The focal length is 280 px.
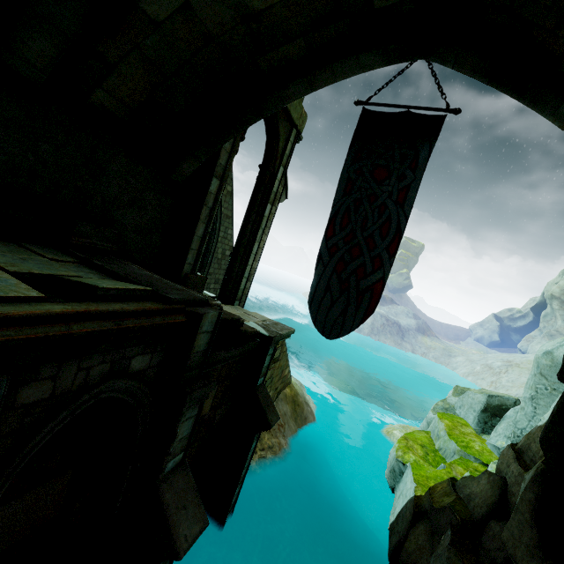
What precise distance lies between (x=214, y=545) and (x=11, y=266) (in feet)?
27.3

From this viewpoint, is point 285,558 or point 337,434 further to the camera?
point 337,434

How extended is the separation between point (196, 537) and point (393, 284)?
76079 mm

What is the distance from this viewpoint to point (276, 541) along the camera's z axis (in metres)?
8.13

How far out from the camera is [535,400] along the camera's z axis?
914 cm

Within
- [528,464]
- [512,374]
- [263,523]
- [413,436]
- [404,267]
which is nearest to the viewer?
[528,464]

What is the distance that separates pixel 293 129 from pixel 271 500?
12935 mm

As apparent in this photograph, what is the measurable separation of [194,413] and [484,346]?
77748 millimetres

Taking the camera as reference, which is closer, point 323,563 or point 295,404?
point 323,563

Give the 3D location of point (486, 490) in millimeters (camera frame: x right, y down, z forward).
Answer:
(4331, 4406, 5961)

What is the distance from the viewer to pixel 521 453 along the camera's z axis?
19.3 ft

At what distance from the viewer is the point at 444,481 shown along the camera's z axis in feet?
24.3

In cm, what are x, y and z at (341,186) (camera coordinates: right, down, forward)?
(125, -202, 595)

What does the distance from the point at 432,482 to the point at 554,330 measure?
53.1m

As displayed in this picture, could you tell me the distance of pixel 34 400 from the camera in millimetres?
2531

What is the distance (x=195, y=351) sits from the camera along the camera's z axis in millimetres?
4359

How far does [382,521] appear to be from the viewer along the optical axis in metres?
10.4

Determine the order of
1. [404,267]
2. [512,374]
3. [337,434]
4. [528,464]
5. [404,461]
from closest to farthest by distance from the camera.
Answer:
[528,464], [404,461], [337,434], [512,374], [404,267]

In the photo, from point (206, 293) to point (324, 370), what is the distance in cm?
3350

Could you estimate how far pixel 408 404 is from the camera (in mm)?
35594

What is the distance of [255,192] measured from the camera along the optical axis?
33.4 feet

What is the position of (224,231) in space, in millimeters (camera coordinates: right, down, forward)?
(-3193, -2803, 15602)

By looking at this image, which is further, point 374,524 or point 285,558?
point 374,524
